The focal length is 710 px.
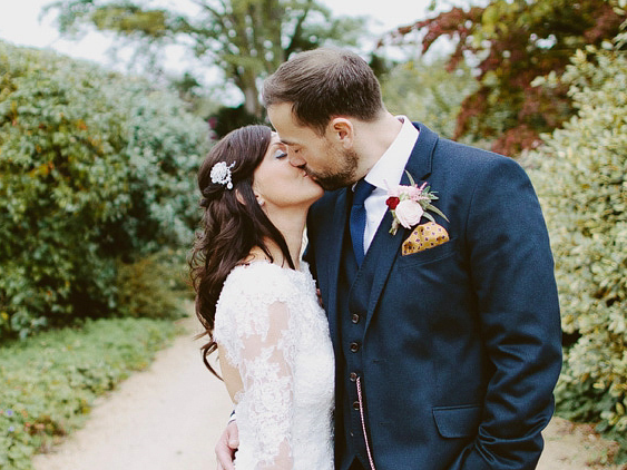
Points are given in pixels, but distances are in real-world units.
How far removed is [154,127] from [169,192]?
90cm

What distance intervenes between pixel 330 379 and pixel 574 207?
122 inches

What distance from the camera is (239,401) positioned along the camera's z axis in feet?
6.66

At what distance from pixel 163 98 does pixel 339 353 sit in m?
9.24

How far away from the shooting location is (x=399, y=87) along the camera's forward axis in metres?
32.0

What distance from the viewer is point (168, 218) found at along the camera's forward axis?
9286 mm

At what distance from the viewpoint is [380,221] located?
1.89m

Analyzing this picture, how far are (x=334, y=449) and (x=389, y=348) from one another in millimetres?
472

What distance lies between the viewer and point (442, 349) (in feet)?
5.80

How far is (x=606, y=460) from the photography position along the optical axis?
176 inches

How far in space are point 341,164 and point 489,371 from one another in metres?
0.66

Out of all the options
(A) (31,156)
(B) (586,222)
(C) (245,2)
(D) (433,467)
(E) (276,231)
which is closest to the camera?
(D) (433,467)

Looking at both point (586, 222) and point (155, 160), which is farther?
point (155, 160)

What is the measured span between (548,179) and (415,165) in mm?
3190

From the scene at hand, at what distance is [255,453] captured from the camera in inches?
76.9

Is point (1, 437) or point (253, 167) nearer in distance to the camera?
point (253, 167)

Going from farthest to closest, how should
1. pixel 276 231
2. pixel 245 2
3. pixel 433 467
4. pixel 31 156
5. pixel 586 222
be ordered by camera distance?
1. pixel 245 2
2. pixel 31 156
3. pixel 586 222
4. pixel 276 231
5. pixel 433 467

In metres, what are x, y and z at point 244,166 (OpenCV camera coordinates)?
(-0.21, -0.21, 2.21)

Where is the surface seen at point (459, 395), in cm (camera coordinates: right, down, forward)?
(37, 40, 176)

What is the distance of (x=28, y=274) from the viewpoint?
732 centimetres

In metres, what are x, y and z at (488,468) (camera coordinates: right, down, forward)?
(0.41, 0.55, 1.65)

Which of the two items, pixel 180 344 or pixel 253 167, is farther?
pixel 180 344

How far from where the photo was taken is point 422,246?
1765 millimetres
